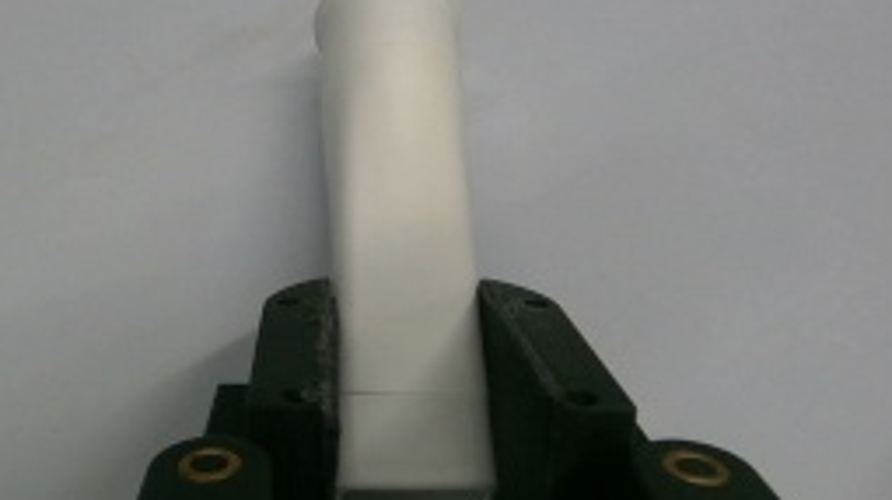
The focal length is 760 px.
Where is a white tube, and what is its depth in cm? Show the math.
Location: (414, 407)
Endpoints: (334, 249), (470, 242)
Apparent size = √((470 - 334)² + (249 - 242)²) = 136 px
True size ≈ 1.8 cm
Distance from the camera = focal length × true size / apparent size = 760 × 1.8 / 136 = 10.1 cm
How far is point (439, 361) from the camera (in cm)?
9.6
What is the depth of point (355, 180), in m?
0.105
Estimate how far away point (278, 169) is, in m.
0.146
